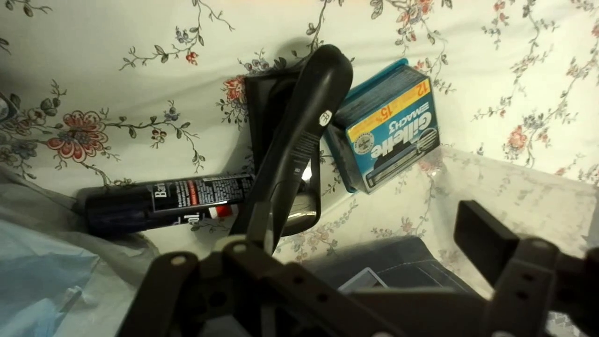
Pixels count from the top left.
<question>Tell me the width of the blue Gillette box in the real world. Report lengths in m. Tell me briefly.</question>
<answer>About 0.103 meters.</answer>
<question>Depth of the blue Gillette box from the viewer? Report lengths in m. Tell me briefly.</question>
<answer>Estimated at 0.296 meters.</answer>
